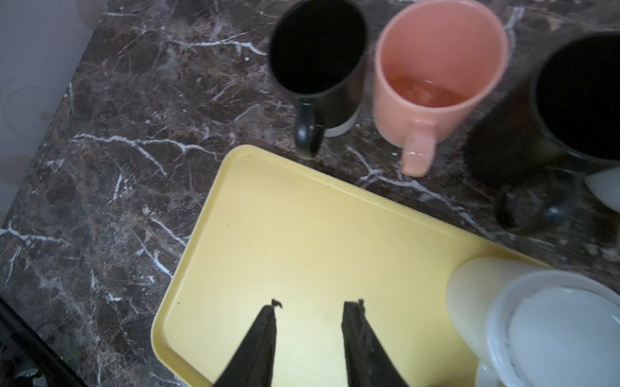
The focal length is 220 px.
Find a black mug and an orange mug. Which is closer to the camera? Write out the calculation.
Black mug: pixel (319, 39), depth ≈ 21.8 cm
Orange mug: pixel (442, 46), depth ≈ 19.1 cm
Comparison: 19.1 < 21.8
Answer: orange mug
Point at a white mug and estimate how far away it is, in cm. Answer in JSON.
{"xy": [534, 317], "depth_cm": 13.0}
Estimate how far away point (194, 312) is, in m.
0.272
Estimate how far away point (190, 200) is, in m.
0.305
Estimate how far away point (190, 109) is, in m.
0.331
